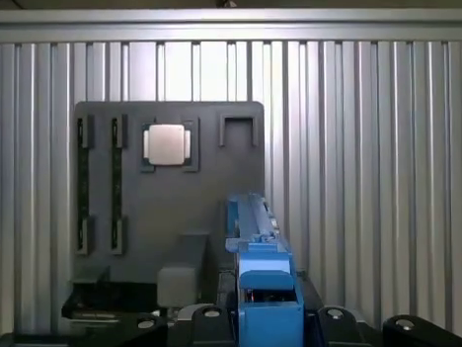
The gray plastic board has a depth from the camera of 41.6 centimetres.
